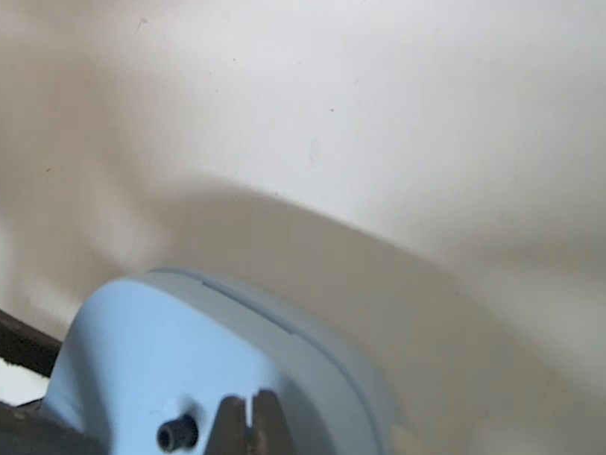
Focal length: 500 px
Query: please estimate depth for the spot at pixel column 324, row 58
1. 14.6 cm
2. 9.5 cm
Result: 1.
Query: please estimate depth for the spot at pixel column 534, row 148
1. 8.4 cm
2. 12.5 cm
Result: 2.
Query: please estimate depth for the spot at pixel column 33, row 70
1. 6.6 cm
2. 20.5 cm
3. 11.6 cm
Result: 2.
Query: please estimate depth for the spot at pixel column 29, row 240
1. 19.5 cm
2. 34.3 cm
Result: 1.
Query: please estimate depth for the spot at pixel column 507, row 359
1. 5.3 cm
2. 8.2 cm
3. 12.7 cm
Result: 3.
Query: please estimate depth for the spot at pixel column 262, row 365
1. 1.4 cm
2. 2.8 cm
3. 11.1 cm
4. 5.5 cm
Result: 3.
Query: Is the spot at pixel column 236, row 348 more distant from the camera than 7.6 cm?
1. No
2. Yes
Result: 2.
Query: What's the 3D distance the spot at pixel column 262, row 365 to the spot at pixel column 507, row 359?
1. 12.4 cm
2. 5.6 cm
Result: 2.
